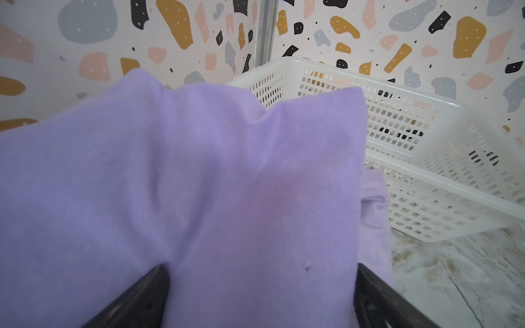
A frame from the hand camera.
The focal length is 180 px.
* **the white perforated basket at (451,163) sideways distance from gripper:** 29.4 centimeters right
* **distance from camera to the white perforated basket at (451,163):** 27.8 centimeters
